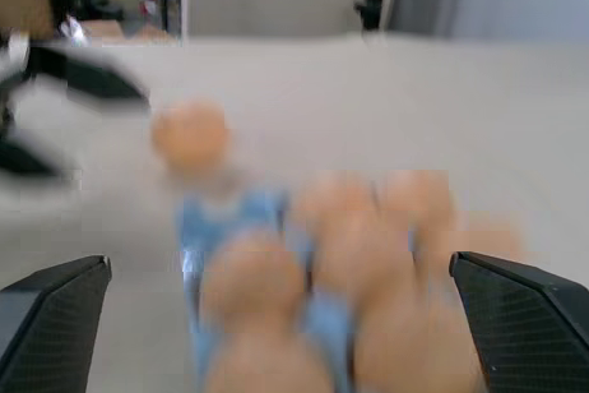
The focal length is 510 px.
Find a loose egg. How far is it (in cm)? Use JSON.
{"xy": [191, 135], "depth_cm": 31.7}
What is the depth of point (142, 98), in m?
0.288
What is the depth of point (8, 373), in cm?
6.1
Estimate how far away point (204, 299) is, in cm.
18.7
